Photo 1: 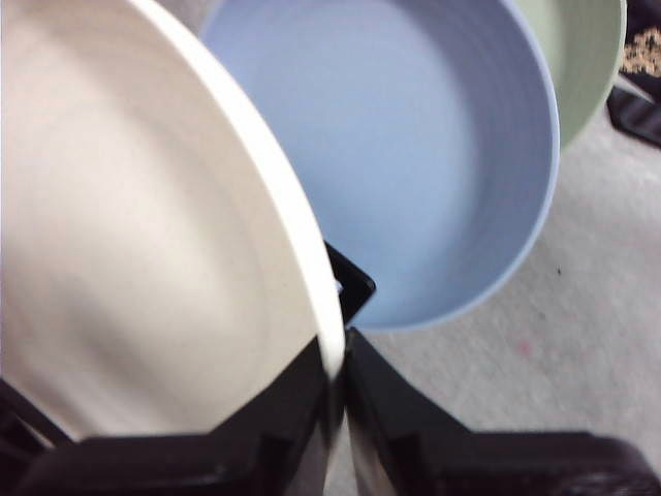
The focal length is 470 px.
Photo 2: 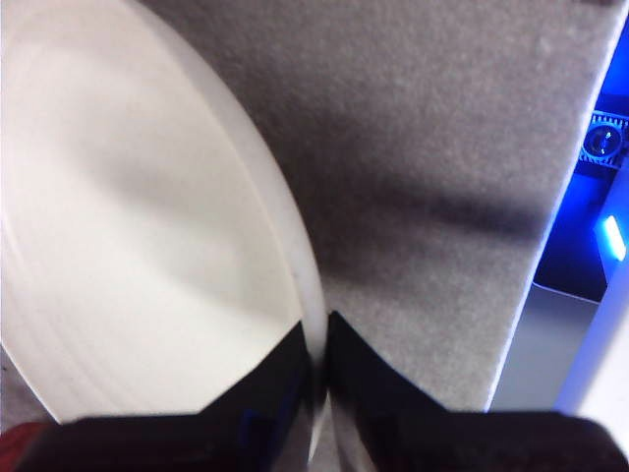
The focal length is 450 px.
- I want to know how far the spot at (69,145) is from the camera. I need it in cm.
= 16.5
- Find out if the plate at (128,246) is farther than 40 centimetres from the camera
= No.
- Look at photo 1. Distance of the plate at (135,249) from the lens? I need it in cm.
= 16.1
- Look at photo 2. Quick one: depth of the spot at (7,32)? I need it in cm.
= 15.0
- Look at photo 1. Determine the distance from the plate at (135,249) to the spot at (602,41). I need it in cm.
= 29.2
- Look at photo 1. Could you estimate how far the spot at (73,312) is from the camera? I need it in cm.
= 18.5
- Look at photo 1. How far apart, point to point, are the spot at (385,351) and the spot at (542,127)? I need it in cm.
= 17.0
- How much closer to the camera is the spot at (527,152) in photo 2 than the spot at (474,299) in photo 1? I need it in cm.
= 10.1
